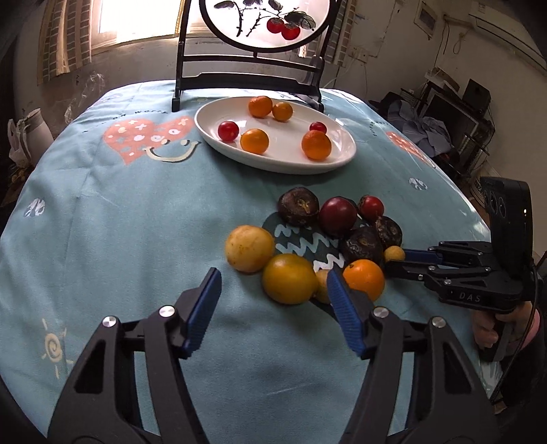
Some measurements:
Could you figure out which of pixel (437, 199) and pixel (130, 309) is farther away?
Farther: pixel (437, 199)
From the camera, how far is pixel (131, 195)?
Its depth is about 18 centimeters.
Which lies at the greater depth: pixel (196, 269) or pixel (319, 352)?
Farther: pixel (196, 269)
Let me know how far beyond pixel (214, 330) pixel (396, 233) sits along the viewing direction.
8 centimeters behind.
